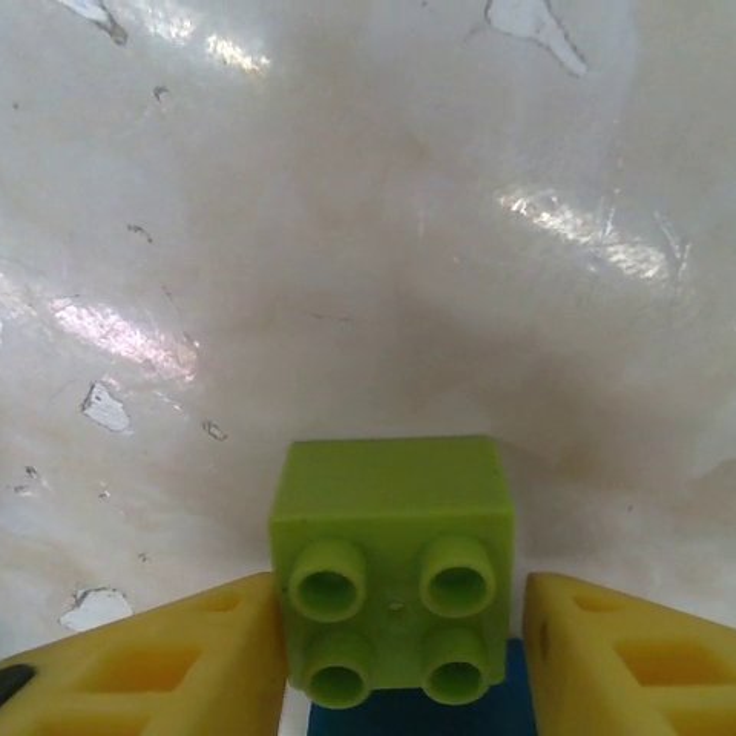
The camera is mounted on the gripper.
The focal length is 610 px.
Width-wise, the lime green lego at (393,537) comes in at 3.3 centimetres.
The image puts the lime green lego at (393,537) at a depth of 8.0 centimetres.
